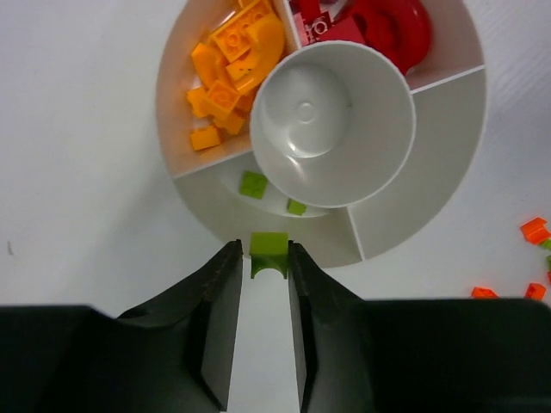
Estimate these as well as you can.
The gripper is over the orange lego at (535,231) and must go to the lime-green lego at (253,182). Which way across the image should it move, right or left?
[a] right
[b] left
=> b
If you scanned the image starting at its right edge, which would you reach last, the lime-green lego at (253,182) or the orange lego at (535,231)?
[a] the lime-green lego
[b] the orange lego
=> a
